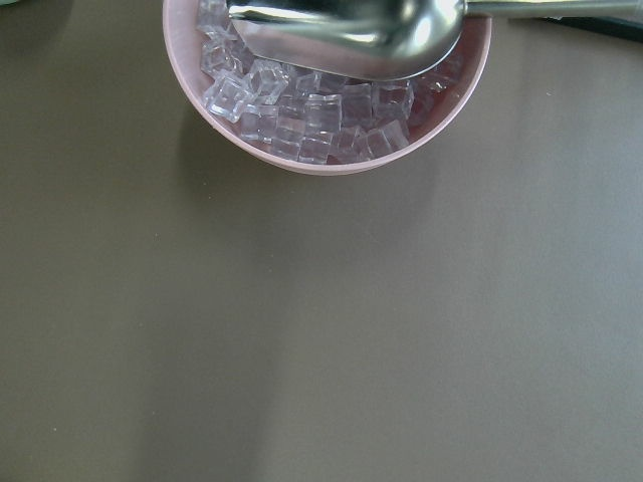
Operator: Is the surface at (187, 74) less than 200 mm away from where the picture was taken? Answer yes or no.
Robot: No
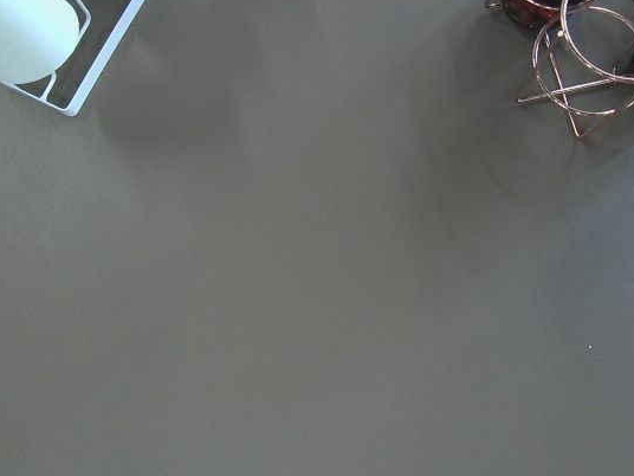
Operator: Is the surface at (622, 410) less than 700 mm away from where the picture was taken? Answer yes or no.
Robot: Yes
